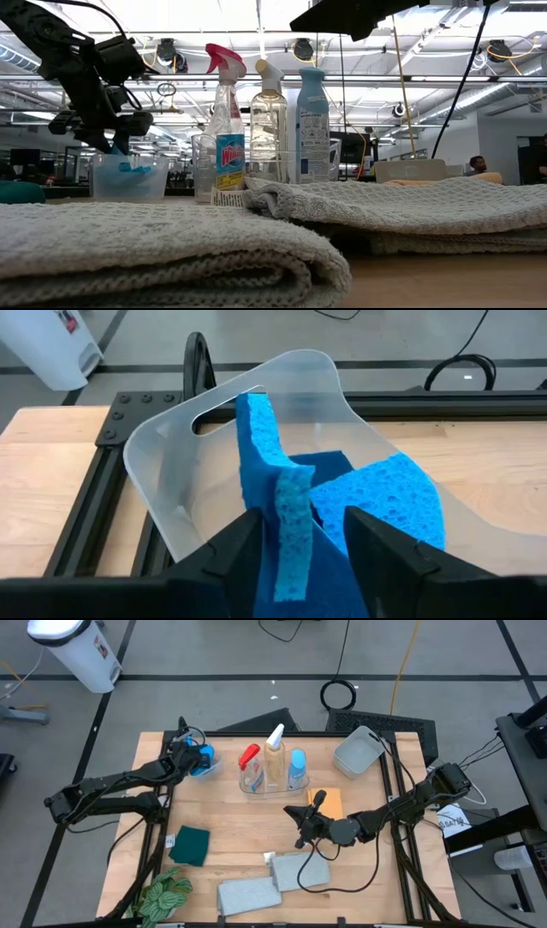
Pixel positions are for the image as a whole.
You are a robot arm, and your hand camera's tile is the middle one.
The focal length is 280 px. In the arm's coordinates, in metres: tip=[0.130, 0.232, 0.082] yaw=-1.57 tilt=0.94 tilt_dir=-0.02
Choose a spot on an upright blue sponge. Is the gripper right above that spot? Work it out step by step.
Upright blue sponge: pixel (286, 515)
Spot straight below the gripper: (301, 515)
Gap right in the image ≈ -0.007 m
Gap up in the image ≈ -0.004 m
Image right, in the arm's axes = (cos(yaw), sin(yaw)) = (cos(-1.57), sin(-1.57)) = (0.001, -1.000)
Image up, in the arm's axes = (-sin(yaw), cos(yaw)) = (1.000, 0.001)
Move = gap right * image right + gap up * image up = -0.007 * (0.001, -1.000) + (-0.004) * (1.000, 0.001) = (-0.004, 0.007) m
Target = tip + move = (0.130, 0.232) + (-0.004, 0.007) = (0.126, 0.239) m
Length of the move = sqrt((-0.004)^2 + 0.007^2) = 0.008 m
Lined up (within 0.02 m)? 0.008 < 0.02, so yes
